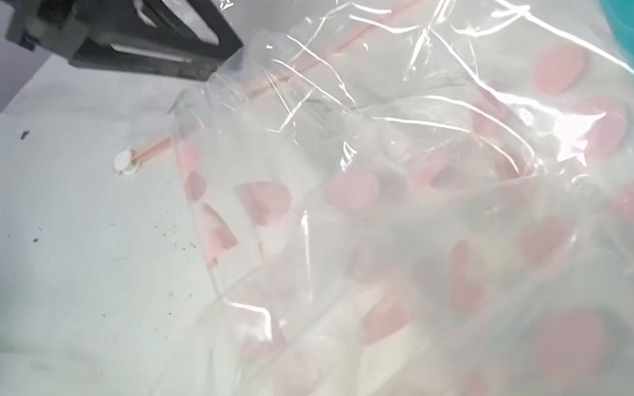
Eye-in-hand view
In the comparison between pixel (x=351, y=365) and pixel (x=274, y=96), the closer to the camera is pixel (x=351, y=365).
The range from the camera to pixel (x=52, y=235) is 38.8 centimeters.
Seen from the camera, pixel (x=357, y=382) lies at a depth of 18.4 centimeters.
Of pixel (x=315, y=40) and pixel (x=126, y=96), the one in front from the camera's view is pixel (x=315, y=40).
